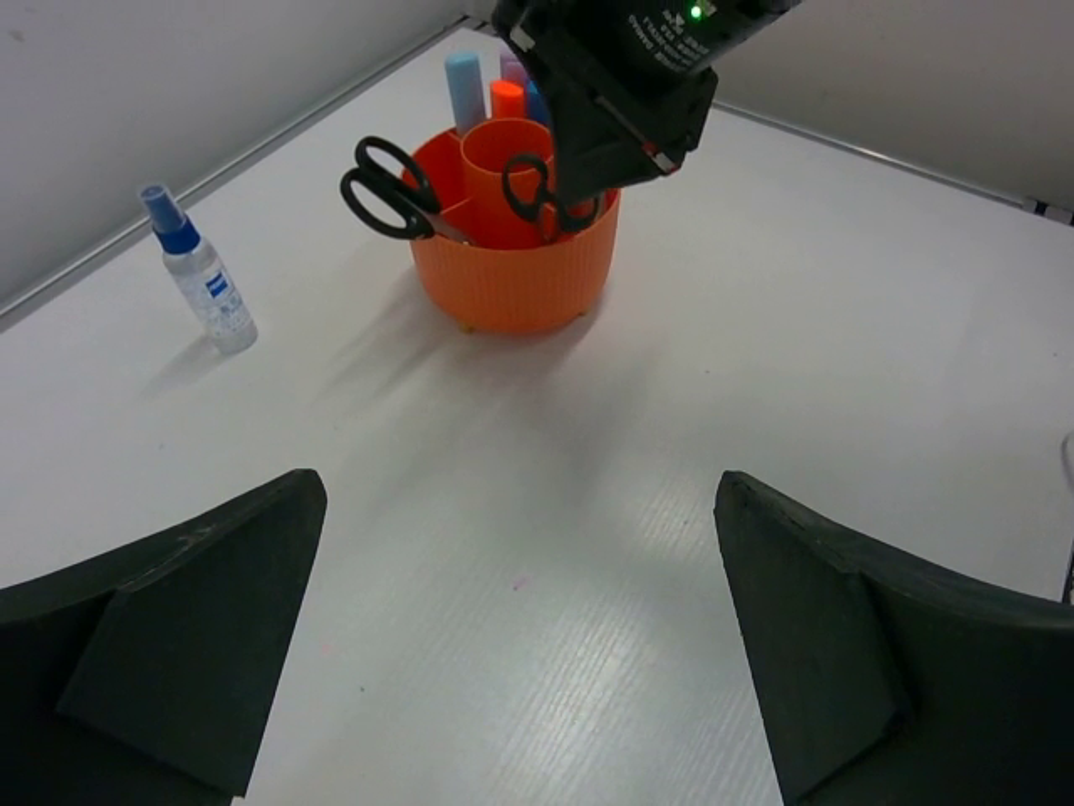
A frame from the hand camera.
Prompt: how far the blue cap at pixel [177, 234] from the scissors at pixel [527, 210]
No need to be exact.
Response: 21 centimetres

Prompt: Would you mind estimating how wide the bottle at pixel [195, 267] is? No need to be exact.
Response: 3 centimetres

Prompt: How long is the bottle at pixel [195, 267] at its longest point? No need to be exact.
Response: 12 centimetres

